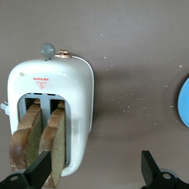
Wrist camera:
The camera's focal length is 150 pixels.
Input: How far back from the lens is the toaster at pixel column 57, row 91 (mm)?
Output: 249 millimeters
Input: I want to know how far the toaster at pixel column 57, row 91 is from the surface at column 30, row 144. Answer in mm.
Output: 87 millimeters
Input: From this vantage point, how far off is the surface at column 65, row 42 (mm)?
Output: 385 millimeters
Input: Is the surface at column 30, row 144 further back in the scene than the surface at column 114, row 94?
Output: nope
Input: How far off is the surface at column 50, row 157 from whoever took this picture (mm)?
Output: 152 millimeters
